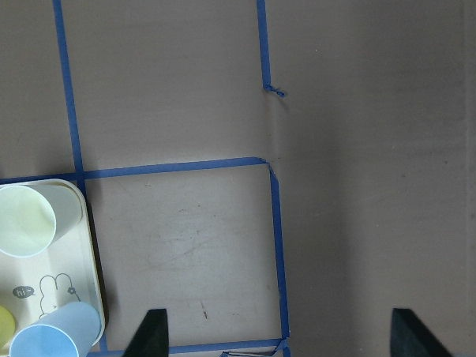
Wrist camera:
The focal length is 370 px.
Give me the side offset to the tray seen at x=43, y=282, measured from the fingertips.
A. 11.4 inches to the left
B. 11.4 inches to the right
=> A. 11.4 inches to the left
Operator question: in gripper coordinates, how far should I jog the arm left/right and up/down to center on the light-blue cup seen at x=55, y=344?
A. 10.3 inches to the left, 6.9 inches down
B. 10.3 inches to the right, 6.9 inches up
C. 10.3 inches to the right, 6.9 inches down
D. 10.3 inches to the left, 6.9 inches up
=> A. 10.3 inches to the left, 6.9 inches down
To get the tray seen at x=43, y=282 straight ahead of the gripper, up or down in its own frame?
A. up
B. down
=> B. down
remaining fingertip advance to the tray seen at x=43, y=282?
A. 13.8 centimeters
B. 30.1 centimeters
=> B. 30.1 centimeters
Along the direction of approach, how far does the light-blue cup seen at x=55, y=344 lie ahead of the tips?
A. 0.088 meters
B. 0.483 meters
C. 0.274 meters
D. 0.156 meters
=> C. 0.274 meters
